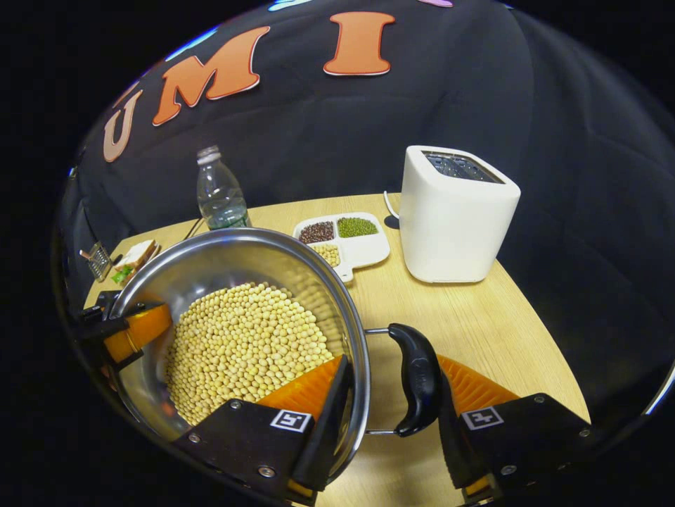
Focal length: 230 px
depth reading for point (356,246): 34.3 cm
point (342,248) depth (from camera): 34.2 cm
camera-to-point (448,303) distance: 25.1 cm
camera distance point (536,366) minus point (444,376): 5.5 cm
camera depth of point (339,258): 32.2 cm
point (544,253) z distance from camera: 44.4 cm
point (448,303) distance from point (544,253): 49.3 cm
